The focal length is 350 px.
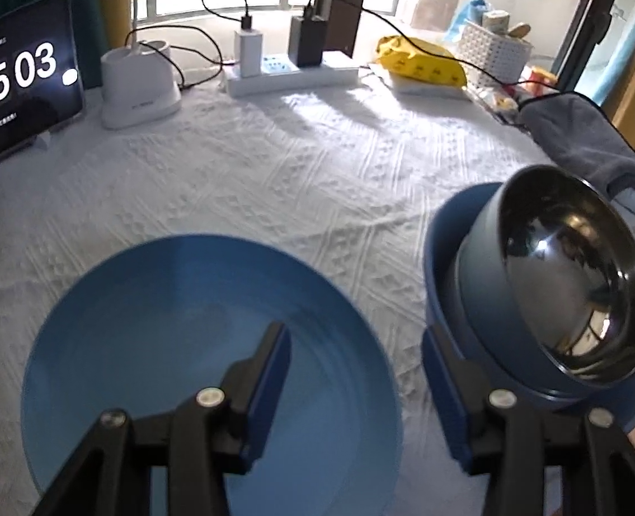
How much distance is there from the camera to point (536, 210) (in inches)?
6.26

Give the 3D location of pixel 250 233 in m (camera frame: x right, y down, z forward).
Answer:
(-0.051, -0.019, 0.257)

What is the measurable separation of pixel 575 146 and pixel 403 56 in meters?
0.29

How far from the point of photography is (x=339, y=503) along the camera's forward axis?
131 millimetres

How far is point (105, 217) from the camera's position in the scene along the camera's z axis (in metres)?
0.25

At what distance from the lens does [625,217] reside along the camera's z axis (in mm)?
326

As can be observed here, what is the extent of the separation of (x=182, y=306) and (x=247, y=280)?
45 mm

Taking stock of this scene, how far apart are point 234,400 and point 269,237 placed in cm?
18.4

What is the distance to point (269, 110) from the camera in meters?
0.37

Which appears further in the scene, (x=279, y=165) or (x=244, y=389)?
(x=279, y=165)

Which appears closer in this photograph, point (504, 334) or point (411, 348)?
point (504, 334)

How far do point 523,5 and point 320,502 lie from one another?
277.7 centimetres

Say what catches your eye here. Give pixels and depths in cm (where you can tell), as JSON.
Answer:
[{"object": "light blue plate", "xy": [143, 368], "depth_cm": 17.4}, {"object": "steel-lined bowl", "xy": [574, 278], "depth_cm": 15.2}, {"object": "white tablecloth", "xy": [300, 200], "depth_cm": 28.3}, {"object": "white holder", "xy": [140, 88], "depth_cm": 33.7}, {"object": "yellow pack", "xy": [423, 60], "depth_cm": 40.2}, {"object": "dark blue bowl", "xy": [630, 385]}]

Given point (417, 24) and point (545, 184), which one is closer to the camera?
point (545, 184)

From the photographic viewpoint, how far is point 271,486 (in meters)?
0.14

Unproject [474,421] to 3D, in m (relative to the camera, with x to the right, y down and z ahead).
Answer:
(0.036, 0.040, 0.069)

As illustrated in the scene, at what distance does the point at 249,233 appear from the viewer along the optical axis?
0.26 meters

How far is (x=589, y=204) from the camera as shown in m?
0.15
